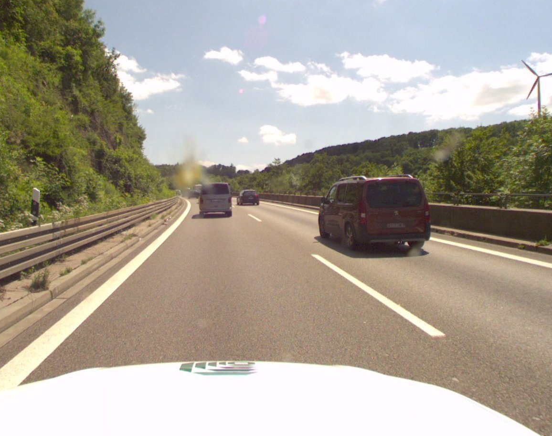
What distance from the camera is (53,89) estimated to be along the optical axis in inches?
1141

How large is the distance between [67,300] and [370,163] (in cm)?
4040

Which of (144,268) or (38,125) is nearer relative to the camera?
(144,268)

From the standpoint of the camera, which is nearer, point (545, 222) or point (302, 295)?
point (302, 295)

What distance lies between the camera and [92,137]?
31.9 meters

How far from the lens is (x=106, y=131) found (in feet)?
125

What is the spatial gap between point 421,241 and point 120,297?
22.4 feet

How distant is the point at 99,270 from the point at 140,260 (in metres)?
1.45

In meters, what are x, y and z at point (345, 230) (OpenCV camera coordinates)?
(1.67, 0.29, 12.41)

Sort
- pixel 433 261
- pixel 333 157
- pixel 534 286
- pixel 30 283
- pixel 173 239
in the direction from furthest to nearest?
pixel 333 157, pixel 173 239, pixel 433 261, pixel 534 286, pixel 30 283

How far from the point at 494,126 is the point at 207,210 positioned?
667 inches

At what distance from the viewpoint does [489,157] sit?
2549 centimetres

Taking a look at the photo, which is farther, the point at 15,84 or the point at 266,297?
the point at 15,84

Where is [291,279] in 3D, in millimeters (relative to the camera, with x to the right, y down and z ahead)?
(199, 1002, 7949)

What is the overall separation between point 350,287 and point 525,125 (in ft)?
59.4

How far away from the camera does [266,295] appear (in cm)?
671

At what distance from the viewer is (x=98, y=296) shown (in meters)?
6.59

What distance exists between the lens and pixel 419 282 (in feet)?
25.8

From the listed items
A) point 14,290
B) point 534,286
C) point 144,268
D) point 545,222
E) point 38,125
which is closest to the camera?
point 14,290

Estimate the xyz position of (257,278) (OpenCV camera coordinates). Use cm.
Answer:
(-38, 100, 803)

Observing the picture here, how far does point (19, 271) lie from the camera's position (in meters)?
6.85

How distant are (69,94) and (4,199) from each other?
27.9m

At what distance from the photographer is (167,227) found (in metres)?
19.2
